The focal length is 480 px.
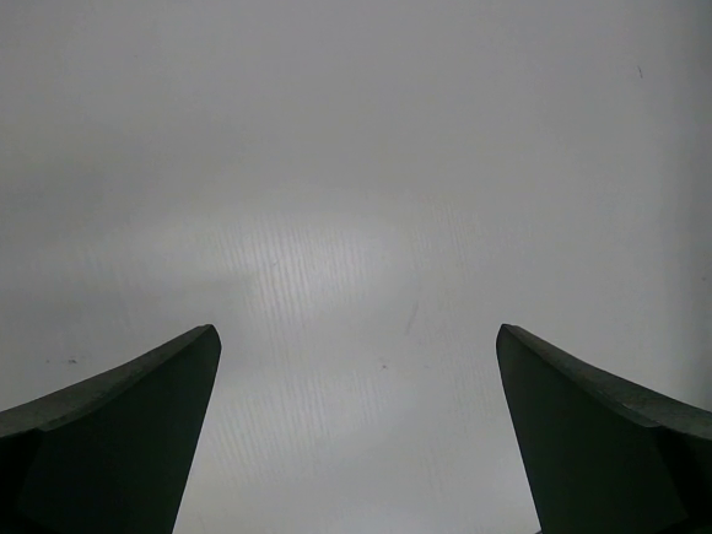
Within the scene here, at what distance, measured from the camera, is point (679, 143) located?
20.09 inches

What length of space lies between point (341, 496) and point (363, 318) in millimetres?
136

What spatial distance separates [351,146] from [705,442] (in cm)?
32.2

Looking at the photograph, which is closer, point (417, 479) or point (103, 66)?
point (103, 66)

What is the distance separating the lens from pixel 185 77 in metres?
0.312

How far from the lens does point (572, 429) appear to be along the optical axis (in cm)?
9.6

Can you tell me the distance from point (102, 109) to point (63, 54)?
0.117 ft

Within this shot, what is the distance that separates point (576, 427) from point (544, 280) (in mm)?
364

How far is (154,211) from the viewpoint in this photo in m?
0.306

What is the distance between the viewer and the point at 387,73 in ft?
1.208

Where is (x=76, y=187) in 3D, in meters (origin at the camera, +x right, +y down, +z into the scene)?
(-0.167, -0.048, 0.289)

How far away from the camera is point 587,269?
457 millimetres

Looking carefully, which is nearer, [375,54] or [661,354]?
[375,54]

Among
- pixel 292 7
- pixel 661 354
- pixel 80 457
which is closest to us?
pixel 80 457

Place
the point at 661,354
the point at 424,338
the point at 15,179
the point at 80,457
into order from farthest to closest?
the point at 661,354, the point at 424,338, the point at 15,179, the point at 80,457

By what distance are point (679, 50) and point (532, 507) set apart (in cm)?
49.3

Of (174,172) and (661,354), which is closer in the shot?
(174,172)

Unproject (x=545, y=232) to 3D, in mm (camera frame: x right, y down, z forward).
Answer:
(172, -31, 434)

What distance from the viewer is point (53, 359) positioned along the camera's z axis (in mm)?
285

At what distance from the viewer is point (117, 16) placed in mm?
296

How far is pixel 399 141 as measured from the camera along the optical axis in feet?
1.226

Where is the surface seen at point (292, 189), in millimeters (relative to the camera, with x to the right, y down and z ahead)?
(-44, -54, 341)

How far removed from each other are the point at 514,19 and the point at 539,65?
4.5 centimetres
